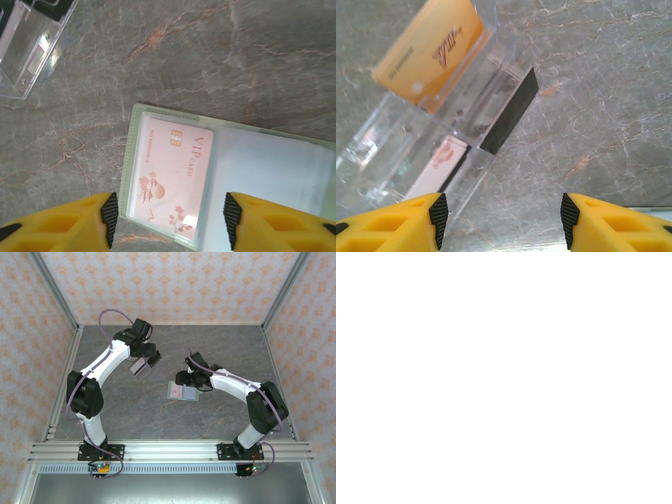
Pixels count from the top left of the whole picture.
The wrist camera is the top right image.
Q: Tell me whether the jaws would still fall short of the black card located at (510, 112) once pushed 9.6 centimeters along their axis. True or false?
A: True
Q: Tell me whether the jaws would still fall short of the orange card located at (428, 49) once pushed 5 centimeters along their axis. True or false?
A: True
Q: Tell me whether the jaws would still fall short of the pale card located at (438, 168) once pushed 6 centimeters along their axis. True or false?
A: True
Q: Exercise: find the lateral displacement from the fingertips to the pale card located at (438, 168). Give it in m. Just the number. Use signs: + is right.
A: -0.057
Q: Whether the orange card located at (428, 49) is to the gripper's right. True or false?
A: False
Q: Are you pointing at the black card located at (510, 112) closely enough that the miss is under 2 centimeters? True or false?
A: True
